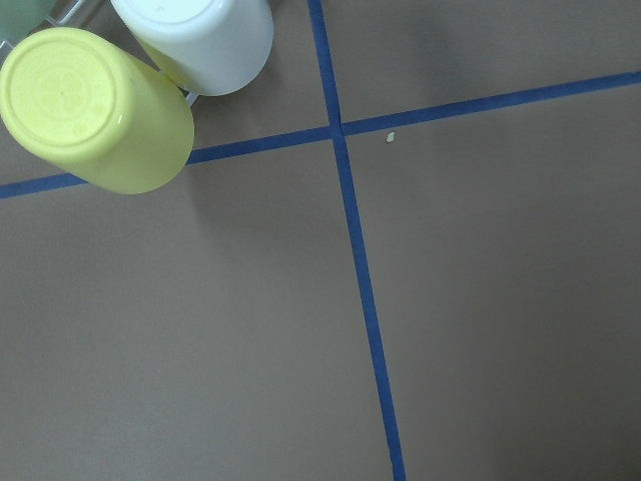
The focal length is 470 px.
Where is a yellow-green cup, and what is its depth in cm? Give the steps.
Position in the image: (83, 104)
Endpoints: (66, 169), (125, 52)
Apparent size = sqrt((125 - 66)^2 + (169 - 52)^2) = 131 px
Actual size ≈ 5.8 cm
Depth = focal length * actual size / apparent size = 470 * 5.8 / 131 = 20.8 cm
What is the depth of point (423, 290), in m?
0.363
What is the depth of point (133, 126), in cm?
20.7
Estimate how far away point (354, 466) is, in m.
0.369
